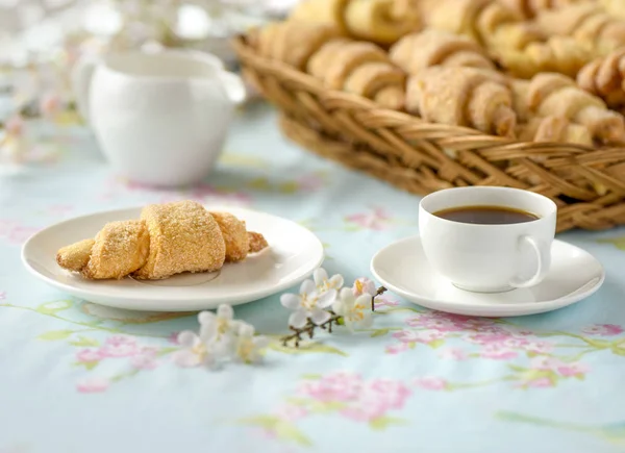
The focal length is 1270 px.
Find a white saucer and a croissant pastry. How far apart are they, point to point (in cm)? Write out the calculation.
White saucer: pixel (182, 287), depth ≈ 74.3 cm
Croissant pastry: pixel (163, 245), depth ≈ 74.3 cm
Gap across the image ≈ 2.7 cm
Depth gap = 74.3 - 74.3 = 0.0 cm
Distance = √(gap across the image² + depth gap²) = √(2.7² + 0.0²) = 2.7 cm
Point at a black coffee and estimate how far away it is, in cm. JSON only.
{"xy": [486, 215], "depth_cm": 76.4}
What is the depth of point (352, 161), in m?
1.00
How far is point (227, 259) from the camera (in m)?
0.78
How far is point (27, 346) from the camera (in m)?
0.70
